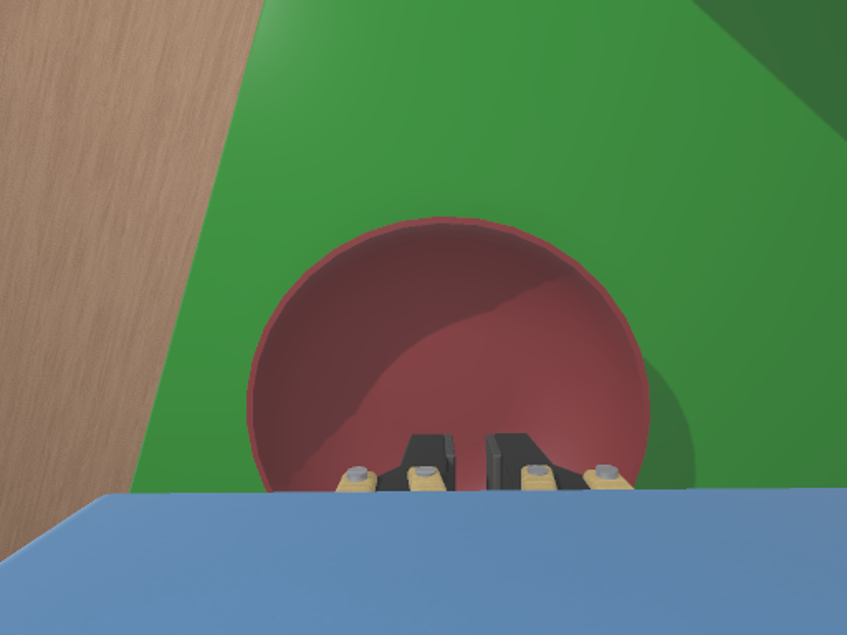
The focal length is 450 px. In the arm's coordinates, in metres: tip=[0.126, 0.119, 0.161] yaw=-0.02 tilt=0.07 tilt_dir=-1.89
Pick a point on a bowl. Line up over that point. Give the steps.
Bowl: pixel (444, 358)
Where the gripper would land: (456, 360)
Gap right in the picture ≈ -0.006 m
Gap up in the picture ≈ 0.002 m
Picture right, in the arm's axes = (cos(yaw), sin(yaw)) = (cos(-0.02), sin(-0.02)) = (1.000, -0.020)
Picture up, in the arm's axes = (-sin(yaw), cos(yaw)) = (0.020, 1.000)
Move = gap right × picture right + gap up × picture up = -0.006 × (1.000, -0.020) + 0.002 × (0.020, 1.000) = (-0.006, 0.002) m
New position = tip + move = (0.126, 0.119) + (-0.006, 0.002) = (0.120, 0.121) m
Length of the move = √((-0.006)² + 0.002²) = 0.006 m
Lined up already (within 0.02 m)? 0.006 < 0.02, so yes
